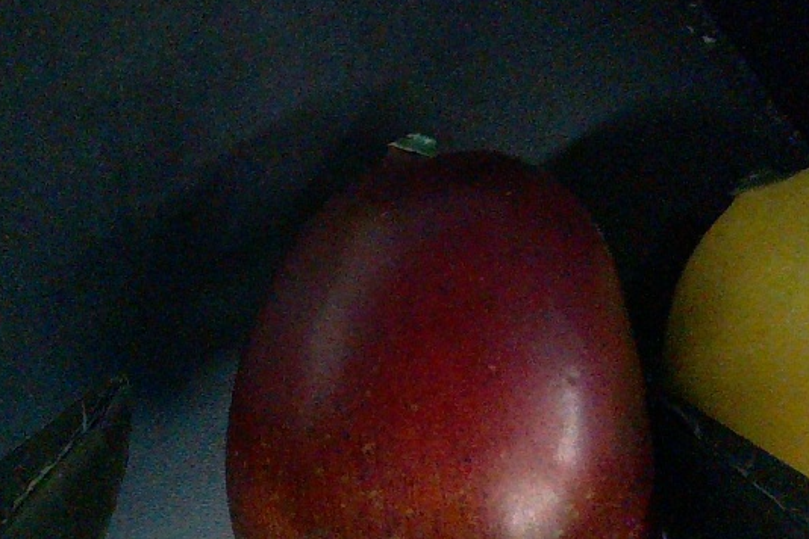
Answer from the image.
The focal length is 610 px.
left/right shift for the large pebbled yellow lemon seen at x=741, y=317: right 0.054 m
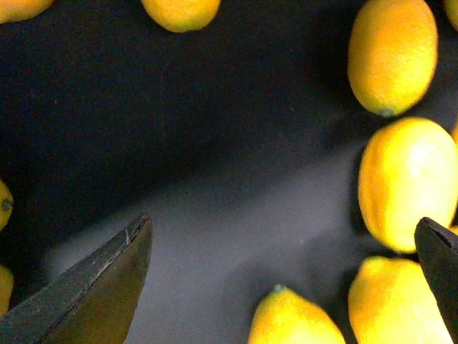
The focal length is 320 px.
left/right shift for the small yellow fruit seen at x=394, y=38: right 0.073 m
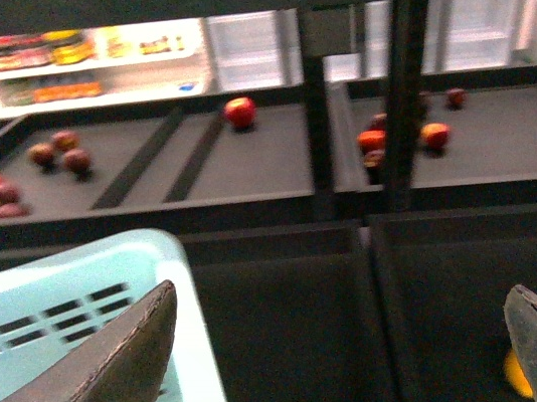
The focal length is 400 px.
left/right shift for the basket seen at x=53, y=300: left 0.190 m
